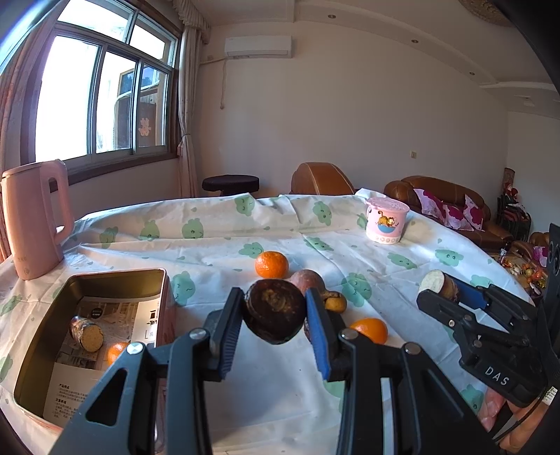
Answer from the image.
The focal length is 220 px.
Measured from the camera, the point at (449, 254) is 32 cm away.
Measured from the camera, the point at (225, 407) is 13 cm away.
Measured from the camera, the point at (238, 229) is 42 cm away.
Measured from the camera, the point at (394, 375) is 6 cm away.
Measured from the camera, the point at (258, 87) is 204 cm away.
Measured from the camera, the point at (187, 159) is 209 cm away.
